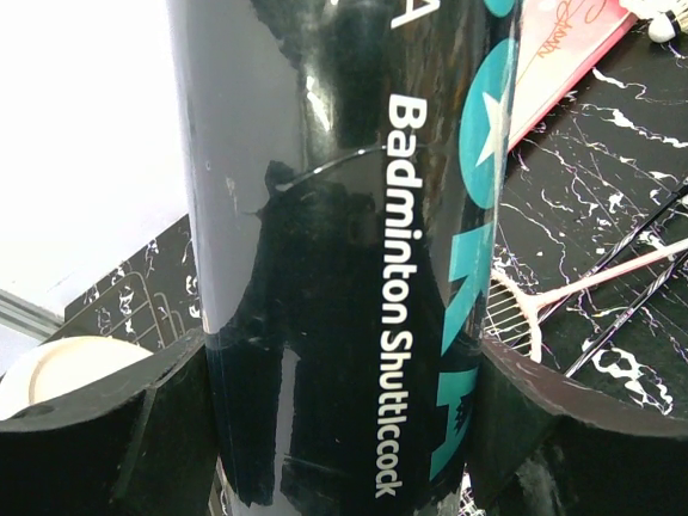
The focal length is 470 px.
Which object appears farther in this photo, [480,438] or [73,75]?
[73,75]

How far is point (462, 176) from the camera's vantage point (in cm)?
7.7

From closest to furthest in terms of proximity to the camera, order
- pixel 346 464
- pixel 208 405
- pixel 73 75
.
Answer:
pixel 346 464
pixel 208 405
pixel 73 75

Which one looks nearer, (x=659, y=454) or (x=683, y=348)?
(x=659, y=454)

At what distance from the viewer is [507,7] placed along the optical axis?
0.072 meters

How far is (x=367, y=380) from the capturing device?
0.277ft

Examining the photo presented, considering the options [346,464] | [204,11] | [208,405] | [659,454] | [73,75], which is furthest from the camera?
[73,75]

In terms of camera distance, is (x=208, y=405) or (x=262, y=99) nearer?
(x=262, y=99)

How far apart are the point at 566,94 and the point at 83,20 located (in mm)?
530

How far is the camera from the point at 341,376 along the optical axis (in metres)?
0.084

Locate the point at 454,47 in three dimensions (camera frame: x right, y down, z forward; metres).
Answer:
(0.016, -0.031, 0.068)

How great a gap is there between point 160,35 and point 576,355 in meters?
0.553

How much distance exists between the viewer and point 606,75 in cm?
49.4

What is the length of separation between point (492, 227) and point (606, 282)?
1.130 ft

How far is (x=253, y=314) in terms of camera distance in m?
0.085

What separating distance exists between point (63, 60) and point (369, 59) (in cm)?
58.3

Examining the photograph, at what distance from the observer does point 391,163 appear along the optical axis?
2.82 inches

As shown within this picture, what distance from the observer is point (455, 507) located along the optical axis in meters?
0.116

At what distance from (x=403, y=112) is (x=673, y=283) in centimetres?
38.0

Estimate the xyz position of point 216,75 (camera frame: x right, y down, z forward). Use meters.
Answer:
(-0.020, -0.028, 0.072)

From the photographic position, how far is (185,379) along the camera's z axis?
0.320 feet

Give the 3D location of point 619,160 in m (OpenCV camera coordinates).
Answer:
(0.259, -0.091, 0.433)

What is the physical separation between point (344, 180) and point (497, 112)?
2.9 cm
